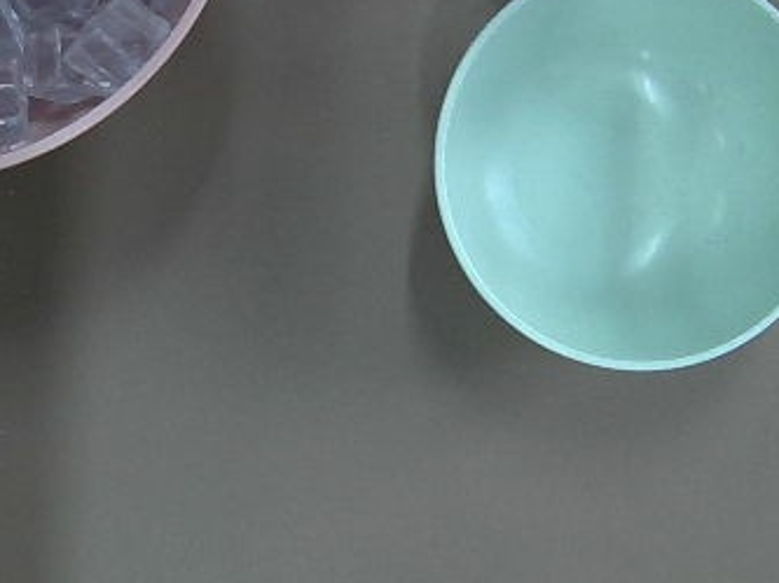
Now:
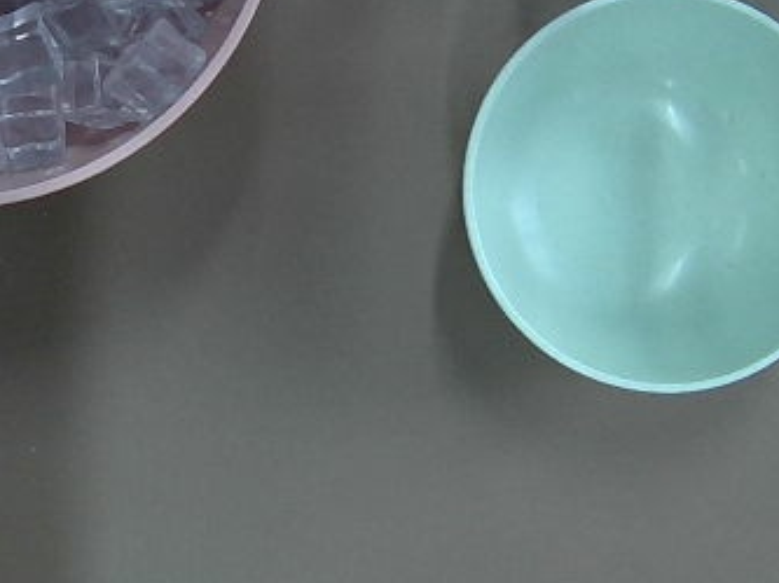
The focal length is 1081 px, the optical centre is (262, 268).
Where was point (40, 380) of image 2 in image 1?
[8, 361]
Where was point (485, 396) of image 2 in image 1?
[461, 376]
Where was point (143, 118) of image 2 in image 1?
[106, 91]
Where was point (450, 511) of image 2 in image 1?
[425, 492]
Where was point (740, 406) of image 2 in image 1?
[719, 384]
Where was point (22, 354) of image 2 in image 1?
out of view
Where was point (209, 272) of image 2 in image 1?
[179, 251]
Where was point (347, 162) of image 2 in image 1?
[319, 138]
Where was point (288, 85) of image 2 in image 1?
[259, 59]
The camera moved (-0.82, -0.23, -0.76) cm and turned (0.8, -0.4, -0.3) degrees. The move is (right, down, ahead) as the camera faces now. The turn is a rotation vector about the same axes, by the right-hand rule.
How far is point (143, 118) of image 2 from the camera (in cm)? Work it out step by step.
In image 1: (106, 91)
Lens distortion: small
With the camera's turn undone = (106, 91) rotated by (-0.8, 0.4, 0.3) degrees = (115, 106)
Shift in x = 115 - 143 = -28 px
Pixels from centre = 115 - 262 = -147 px
Depth = (focal length * move right - pixels from centre * move ahead) / shift = (1081 * (-0.82) - (-147) * (-0.76)) / (-28) = (-886.42 - 111.72) / (-28) = -998.14 / (-28) = 35.6 cm
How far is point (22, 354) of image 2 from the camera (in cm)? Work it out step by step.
In image 1: out of view, so can't triangulate
Estimated depth ~ 40.5 cm
